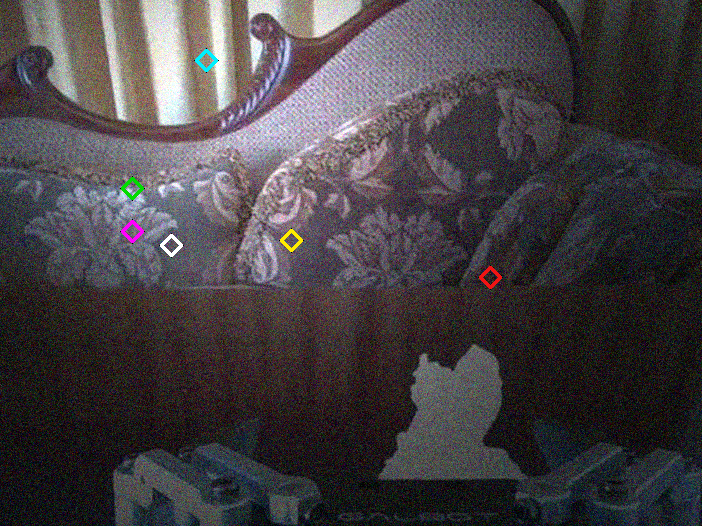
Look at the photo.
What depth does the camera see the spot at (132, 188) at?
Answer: ~1.35m
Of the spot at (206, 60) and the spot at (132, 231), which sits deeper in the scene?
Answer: the spot at (206, 60)
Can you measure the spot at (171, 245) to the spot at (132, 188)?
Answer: ~0.16m
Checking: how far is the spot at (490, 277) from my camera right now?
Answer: ~1.07m
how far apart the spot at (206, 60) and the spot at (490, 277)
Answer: ~1.36m
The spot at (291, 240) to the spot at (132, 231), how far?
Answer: ~0.36m
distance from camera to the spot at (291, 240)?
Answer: ~1.29m
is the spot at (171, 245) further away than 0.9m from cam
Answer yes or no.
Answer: yes
